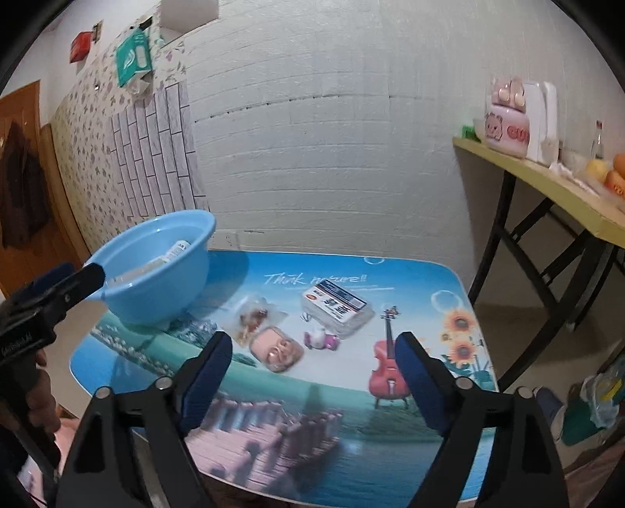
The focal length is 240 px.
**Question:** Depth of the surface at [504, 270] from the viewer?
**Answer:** Its depth is about 75.2 cm.

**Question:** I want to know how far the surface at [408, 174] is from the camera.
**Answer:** It's about 66.7 cm away.

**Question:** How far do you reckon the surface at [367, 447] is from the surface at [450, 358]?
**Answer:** That's roughly 13.5 cm.

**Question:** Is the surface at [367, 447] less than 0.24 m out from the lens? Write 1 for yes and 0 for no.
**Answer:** 1

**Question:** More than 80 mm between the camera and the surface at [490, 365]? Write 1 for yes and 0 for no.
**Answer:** 1

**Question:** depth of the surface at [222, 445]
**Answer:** 16.0 cm or so.

